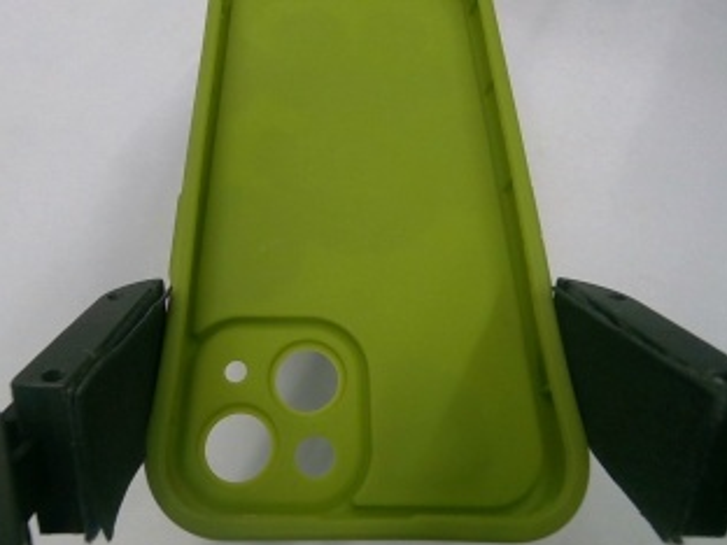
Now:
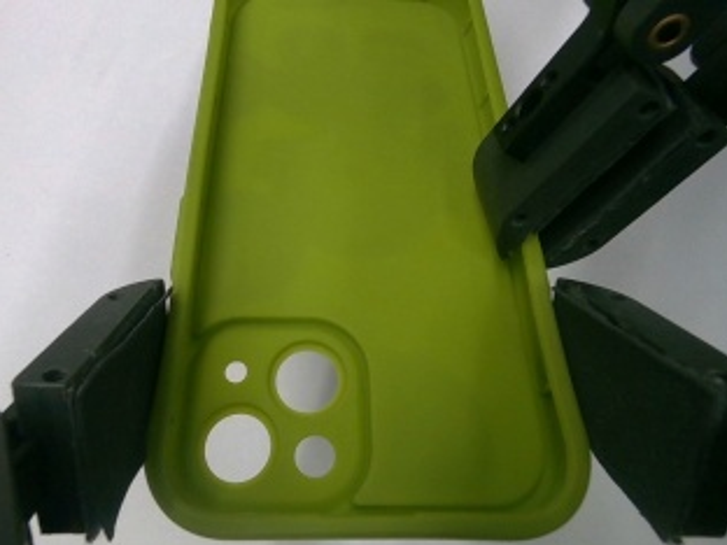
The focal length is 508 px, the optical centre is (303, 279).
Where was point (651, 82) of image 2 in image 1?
moved
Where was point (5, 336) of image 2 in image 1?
[19, 286]
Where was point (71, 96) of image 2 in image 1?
[150, 66]
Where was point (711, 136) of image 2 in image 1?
moved
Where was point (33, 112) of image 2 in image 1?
[107, 73]
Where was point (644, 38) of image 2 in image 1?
moved
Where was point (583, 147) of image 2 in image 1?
moved
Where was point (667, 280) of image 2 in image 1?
out of view
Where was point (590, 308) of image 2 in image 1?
on the gripper
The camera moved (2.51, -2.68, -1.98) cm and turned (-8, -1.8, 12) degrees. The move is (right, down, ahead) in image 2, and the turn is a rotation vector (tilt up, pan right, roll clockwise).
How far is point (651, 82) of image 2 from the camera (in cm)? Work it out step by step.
Same point in image 1: it moved, so can't triangulate
Depth: about 8.1 cm
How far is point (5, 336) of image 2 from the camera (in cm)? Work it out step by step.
Same point in image 1: (19, 286)
Lens distortion: small
With the camera's turn undone = (19, 286) rotated by (8, 1.8, -12) degrees = (40, 272)
Parallax in y = 272 - 336 = -64 px
Pixels from centre = 272 - 279 = -7 px
Depth = (focal length * move down - pixels from centre * move ahead) / parallax = (508 * (-2.68) - (-7) * (-1.98)) / (-64) = (-1361.44 - 13.86) / (-64) = -1375.3 / (-64) = 21.5 cm
